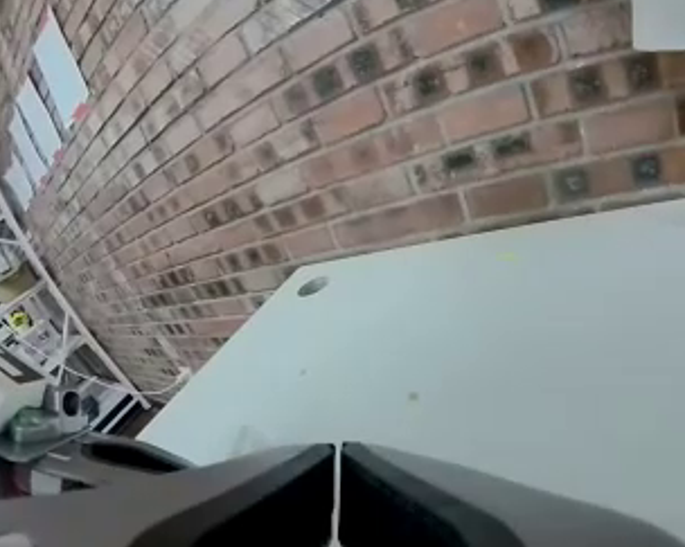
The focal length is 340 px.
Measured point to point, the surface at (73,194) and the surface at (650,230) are 151.6 cm apart.
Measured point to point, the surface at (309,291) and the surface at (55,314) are 215.6 cm apart.
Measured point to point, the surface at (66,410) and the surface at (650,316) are 45.7 cm apart.
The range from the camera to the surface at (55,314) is 177.7 cm.
